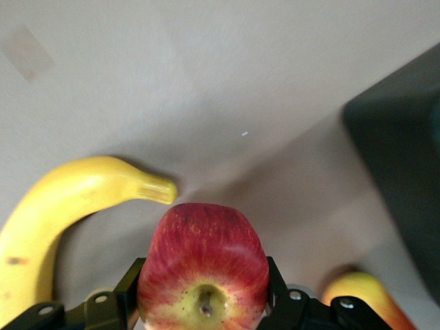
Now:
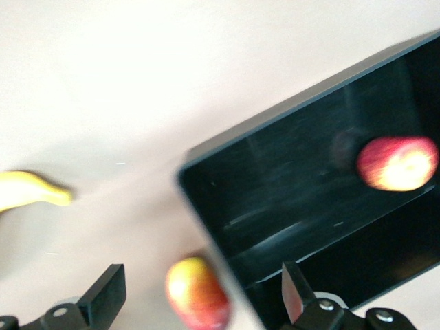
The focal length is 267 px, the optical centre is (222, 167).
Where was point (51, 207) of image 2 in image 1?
[146, 210]
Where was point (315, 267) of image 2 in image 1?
out of view
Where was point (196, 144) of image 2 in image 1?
[361, 88]
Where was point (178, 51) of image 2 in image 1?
out of view
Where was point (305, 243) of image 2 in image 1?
out of view
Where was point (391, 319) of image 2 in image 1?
on the gripper
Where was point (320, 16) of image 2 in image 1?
out of view
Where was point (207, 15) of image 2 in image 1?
out of view
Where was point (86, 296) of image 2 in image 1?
on the gripper
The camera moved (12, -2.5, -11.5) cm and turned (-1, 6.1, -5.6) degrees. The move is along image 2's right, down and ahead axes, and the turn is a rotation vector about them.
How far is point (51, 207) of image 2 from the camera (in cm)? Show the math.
In image 1: (146, 210)
Lens distortion: small
Corrected for the turn = (146, 210) rotated by (1, -6.1, 5.6) degrees = (111, 197)
Shift in x = 111 − 51 = 60 px
Pixels from centre = 111 − 222 = -111 px
Depth = (focal length × move right − pixels from centre × move ahead) ÷ shift = (267 × 12 − (-111) × (-11.5)) ÷ 60 = (3204 − 1276.5) ÷ 60 = 1927.5 ÷ 60 = 32.1 cm
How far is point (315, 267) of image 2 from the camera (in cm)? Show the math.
In image 1: out of view, so can't triangulate
Depth ≈ 36.9 cm
